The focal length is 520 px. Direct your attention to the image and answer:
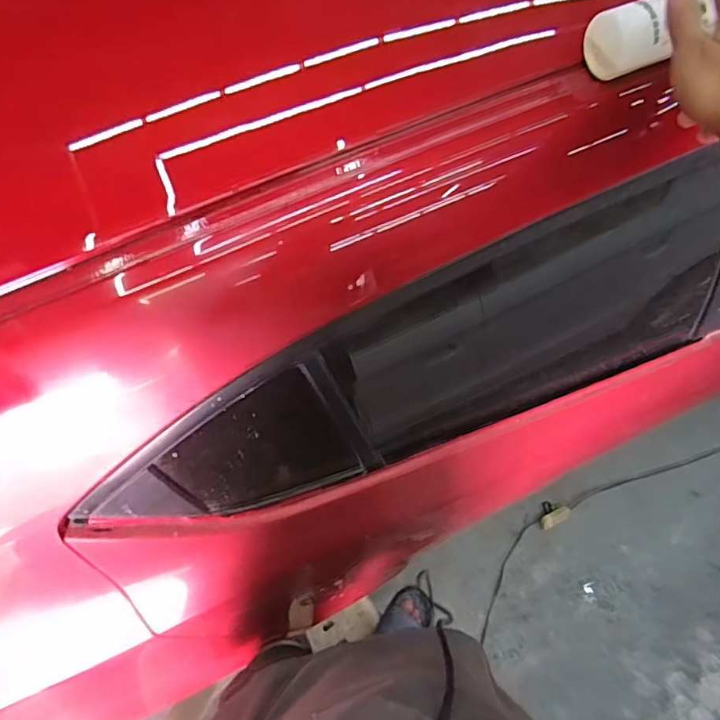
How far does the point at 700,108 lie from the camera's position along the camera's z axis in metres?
0.377

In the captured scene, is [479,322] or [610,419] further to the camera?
[479,322]

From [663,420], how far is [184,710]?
1010 mm

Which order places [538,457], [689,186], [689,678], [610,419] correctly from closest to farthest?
[610,419]
[538,457]
[689,186]
[689,678]

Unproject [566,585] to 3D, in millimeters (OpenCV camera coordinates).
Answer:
(693, 756, 1737)

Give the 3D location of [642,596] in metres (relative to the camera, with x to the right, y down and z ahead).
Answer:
(0.944, 0.790, 1.718)

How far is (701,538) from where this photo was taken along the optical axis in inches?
69.71

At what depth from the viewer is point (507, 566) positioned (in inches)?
68.94

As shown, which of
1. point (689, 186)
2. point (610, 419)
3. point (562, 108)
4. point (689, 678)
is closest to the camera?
point (562, 108)

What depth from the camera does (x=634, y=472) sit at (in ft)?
5.823

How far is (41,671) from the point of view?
1.622 m

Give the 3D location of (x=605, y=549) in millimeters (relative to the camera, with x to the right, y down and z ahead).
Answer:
(841, 649, 1761)

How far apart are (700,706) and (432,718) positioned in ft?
6.100

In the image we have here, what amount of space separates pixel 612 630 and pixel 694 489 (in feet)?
1.877

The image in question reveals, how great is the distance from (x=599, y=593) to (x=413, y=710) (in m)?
1.658

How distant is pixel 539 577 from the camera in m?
1.741

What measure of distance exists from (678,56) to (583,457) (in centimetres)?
85.5

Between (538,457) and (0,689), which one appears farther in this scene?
(0,689)

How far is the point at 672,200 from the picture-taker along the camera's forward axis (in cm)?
158.6

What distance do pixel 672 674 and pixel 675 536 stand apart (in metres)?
0.425

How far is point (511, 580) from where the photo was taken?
173.7 centimetres

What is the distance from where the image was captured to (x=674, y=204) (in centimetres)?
157.3

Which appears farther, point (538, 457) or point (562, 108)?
point (538, 457)
